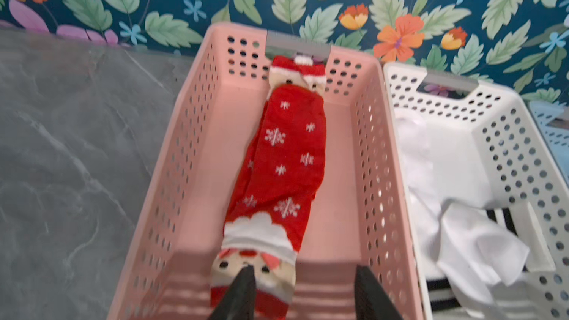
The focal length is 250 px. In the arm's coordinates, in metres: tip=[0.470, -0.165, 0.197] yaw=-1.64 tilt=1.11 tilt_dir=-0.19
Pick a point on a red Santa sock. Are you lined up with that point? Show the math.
Red Santa sock: pixel (281, 170)
Spot straight below the gripper: (267, 307)
Gap right in the picture ≈ 0.005 m
Gap up in the picture ≈ 0.122 m
Picture right, in the arm's axes = (cos(yaw), sin(yaw)) = (cos(-1.64), sin(-1.64)) = (-0.069, -0.998)
Picture up, in the arm's axes = (-sin(yaw), cos(yaw)) = (0.998, -0.069)
Move = gap right × picture right + gap up × picture up = 0.005 × (-0.069, -0.998) + 0.122 × (0.998, -0.069) = (0.121, -0.013) m
Target = tip + move = (0.470, -0.165) + (0.121, -0.013) = (0.591, -0.178) m
Length of the move = √(0.121² + (-0.013)²) = 0.122 m
Lined up (within 0.02 m)? 0.122 ≥ 0.02, so no
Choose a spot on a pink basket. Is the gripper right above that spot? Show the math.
Pink basket: pixel (357, 230)
Spot straight below the gripper: (267, 307)
Gap right in the picture ≈ 0.099 m
Gap up in the picture ≈ 0.072 m
Picture right, in the arm's axes = (cos(yaw), sin(yaw)) = (cos(-1.64), sin(-1.64)) = (-0.069, -0.998)
Picture up, in the arm's axes = (-sin(yaw), cos(yaw)) = (0.998, -0.069)
Move = gap right × picture right + gap up × picture up = 0.099 × (-0.069, -0.998) + 0.072 × (0.998, -0.069) = (0.065, -0.104) m
Target = tip + move = (0.470, -0.165) + (0.065, -0.104) = (0.535, -0.269) m
Length of the move = √(0.065² + (-0.104)²) = 0.123 m
Lined up (within 0.02 m)? 0.123 ≥ 0.02, so no
